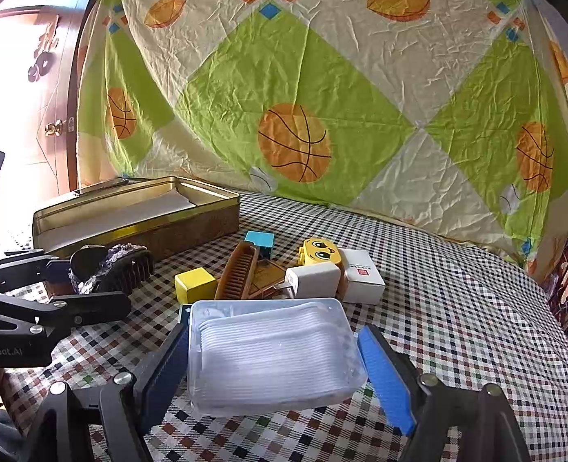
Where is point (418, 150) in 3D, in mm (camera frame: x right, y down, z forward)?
(258, -161, 420)

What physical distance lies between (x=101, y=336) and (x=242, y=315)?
13.3cm

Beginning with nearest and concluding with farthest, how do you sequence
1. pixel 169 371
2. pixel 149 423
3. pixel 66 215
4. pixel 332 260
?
pixel 149 423 < pixel 169 371 < pixel 332 260 < pixel 66 215

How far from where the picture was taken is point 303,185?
51.5 centimetres

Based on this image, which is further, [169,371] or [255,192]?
[255,192]

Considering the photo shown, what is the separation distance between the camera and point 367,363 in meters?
0.095

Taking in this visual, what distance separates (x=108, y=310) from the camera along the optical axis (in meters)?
0.115

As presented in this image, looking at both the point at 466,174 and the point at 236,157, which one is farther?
the point at 236,157

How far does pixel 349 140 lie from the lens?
452 mm

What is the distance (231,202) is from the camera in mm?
340

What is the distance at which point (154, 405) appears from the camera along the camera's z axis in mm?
60

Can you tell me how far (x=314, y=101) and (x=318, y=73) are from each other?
0.206 feet

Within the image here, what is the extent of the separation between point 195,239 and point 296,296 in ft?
0.532

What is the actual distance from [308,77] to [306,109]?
69mm

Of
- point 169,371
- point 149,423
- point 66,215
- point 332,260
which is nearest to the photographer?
point 149,423

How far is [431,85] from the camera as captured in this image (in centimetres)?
36.6

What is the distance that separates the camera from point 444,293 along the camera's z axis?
27.4 cm

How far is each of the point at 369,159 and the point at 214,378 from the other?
0.460 meters

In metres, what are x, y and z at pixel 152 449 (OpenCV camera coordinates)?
(-0.070, 0.115, 0.081)

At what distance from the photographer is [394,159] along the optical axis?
44.0cm

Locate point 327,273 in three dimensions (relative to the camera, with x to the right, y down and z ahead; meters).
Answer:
(0.038, 0.037, 0.217)

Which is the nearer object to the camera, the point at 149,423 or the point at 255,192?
the point at 149,423

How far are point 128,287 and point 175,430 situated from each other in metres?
0.103
